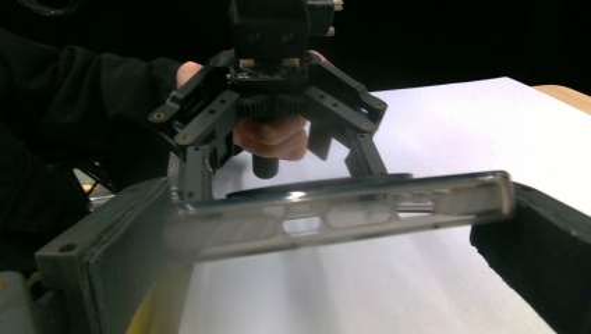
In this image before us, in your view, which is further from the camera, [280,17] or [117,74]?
[117,74]

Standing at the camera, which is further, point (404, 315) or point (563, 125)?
point (563, 125)

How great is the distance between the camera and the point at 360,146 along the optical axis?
164 millimetres

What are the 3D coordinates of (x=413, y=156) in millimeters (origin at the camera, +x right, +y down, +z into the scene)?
(141, -11, 361)

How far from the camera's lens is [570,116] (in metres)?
0.407

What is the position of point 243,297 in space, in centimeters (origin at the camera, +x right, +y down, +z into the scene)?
(-3.9, 10.0, 23.0)

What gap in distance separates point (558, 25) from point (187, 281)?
1415 millimetres

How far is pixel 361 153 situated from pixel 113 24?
83.0cm

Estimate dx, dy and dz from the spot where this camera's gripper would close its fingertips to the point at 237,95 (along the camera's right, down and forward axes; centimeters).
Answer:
(-4.2, -4.8, 6.5)

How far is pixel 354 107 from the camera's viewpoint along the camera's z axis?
0.188 m

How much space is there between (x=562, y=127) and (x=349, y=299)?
0.377 metres

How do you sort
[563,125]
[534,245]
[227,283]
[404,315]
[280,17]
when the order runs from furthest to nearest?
1. [563,125]
2. [227,283]
3. [404,315]
4. [280,17]
5. [534,245]

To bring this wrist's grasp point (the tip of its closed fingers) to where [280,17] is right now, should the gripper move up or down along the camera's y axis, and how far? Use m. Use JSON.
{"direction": "up", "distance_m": 0.084}

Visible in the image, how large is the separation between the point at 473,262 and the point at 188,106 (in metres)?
0.237

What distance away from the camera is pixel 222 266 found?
0.256m

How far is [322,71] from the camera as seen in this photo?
0.640 feet

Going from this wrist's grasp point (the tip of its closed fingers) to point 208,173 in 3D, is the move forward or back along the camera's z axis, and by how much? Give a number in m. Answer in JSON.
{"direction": "forward", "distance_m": 0.031}

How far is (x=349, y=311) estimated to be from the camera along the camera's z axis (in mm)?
213

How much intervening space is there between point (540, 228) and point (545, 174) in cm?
32.1

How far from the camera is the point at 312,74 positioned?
0.657ft

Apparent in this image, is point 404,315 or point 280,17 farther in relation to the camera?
point 404,315

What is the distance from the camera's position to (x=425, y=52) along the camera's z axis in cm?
91.1

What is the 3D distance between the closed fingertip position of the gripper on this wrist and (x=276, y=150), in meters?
0.117

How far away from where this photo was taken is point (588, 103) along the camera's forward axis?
480mm

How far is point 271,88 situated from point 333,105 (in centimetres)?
3.9

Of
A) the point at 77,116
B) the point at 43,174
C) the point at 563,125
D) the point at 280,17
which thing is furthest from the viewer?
the point at 563,125

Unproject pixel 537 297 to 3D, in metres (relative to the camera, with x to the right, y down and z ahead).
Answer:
(0.058, 0.031, 0.072)
